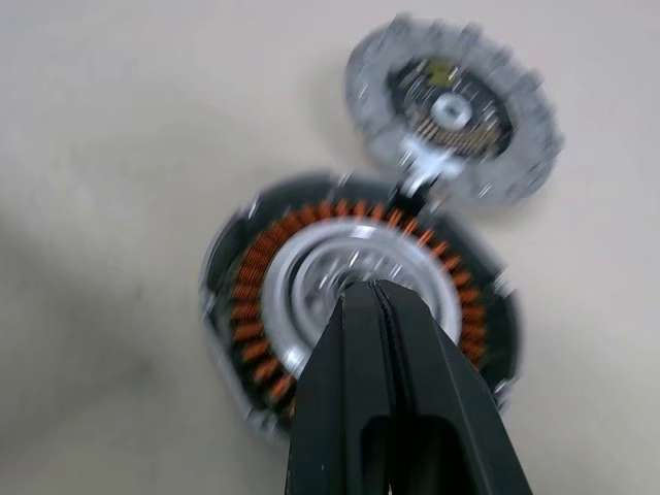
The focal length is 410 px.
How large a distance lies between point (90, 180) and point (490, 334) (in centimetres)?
15.2

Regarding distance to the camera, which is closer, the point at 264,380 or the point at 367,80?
the point at 264,380

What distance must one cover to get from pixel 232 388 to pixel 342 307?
0.038 meters

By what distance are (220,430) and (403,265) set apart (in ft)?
0.243

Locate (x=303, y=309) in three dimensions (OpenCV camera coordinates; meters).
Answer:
(-0.006, 0.018, 0.116)

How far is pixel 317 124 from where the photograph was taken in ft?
0.645

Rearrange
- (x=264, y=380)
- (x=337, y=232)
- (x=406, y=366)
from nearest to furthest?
(x=406, y=366)
(x=264, y=380)
(x=337, y=232)

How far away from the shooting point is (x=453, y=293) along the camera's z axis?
13.0 centimetres

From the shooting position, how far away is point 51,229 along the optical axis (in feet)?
0.460

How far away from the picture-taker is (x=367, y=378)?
0.202 feet

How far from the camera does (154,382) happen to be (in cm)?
12.0

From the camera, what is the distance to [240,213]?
0.412ft

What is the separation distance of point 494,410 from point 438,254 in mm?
81

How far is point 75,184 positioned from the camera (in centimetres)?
15.2

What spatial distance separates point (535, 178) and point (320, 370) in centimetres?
13.3

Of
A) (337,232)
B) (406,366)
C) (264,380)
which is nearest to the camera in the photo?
(406,366)

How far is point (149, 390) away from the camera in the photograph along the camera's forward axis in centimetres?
11.9

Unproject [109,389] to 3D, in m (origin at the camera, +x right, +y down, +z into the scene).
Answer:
(-0.062, 0.041, 0.117)

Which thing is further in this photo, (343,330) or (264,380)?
(264,380)

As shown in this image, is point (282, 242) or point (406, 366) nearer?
point (406, 366)

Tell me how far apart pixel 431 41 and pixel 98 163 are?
0.149 metres

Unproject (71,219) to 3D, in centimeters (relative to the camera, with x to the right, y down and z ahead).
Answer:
(-9.0, -1.0, 14.4)

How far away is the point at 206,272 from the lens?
4.40 inches
